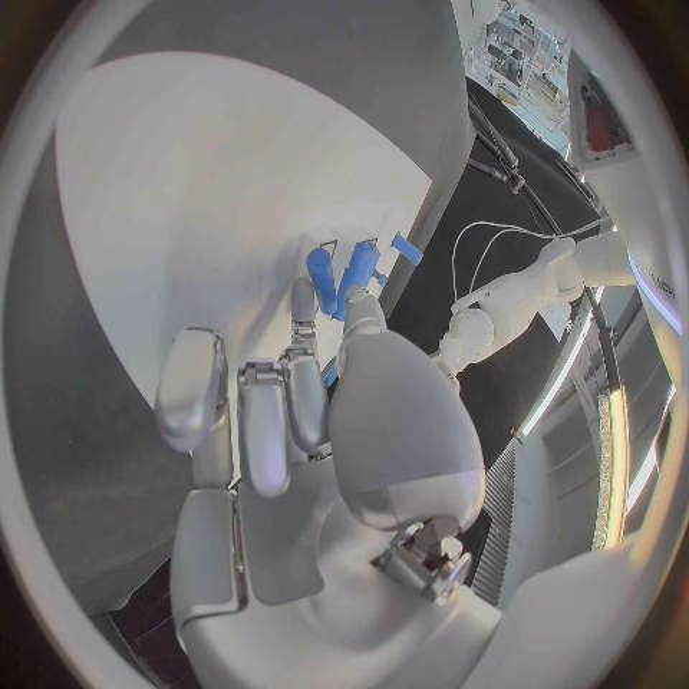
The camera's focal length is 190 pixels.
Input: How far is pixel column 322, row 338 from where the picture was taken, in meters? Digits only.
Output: 0.246
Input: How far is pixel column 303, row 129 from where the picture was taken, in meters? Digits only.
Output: 0.066
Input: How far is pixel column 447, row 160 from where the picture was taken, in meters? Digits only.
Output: 0.265
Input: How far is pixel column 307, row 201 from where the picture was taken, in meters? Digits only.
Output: 0.096
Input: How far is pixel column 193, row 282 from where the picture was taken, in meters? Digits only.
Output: 0.067
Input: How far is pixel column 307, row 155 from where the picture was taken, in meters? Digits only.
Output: 0.077
